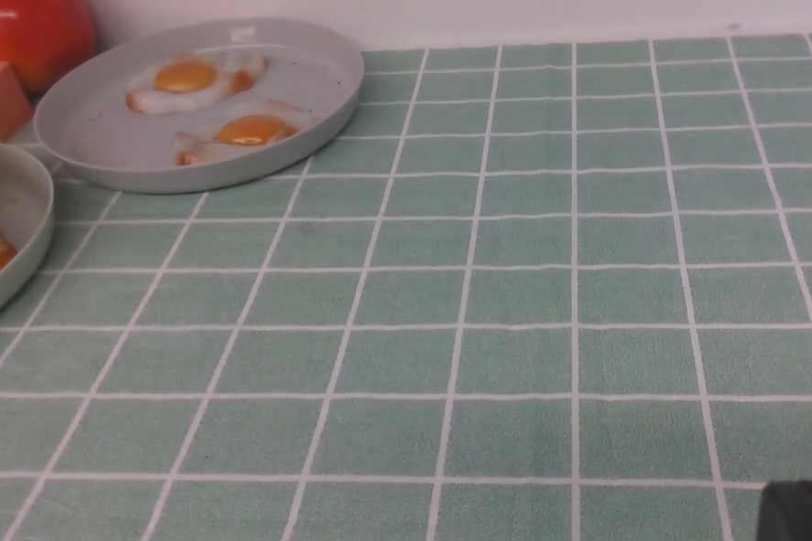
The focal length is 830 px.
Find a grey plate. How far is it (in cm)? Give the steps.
Position in the image: (108, 140)
Edge pixels: (40, 141), (362, 72)
Size in the image = √((362 - 40)² + (141 - 72)²) = 329 px
Actual size ≈ 18.5 cm
Depth = focal length · actual size / size in the image = 830 · 18.5 / 329 = 46.7 cm
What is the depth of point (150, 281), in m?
0.385
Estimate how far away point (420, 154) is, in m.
0.454
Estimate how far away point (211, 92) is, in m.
0.508
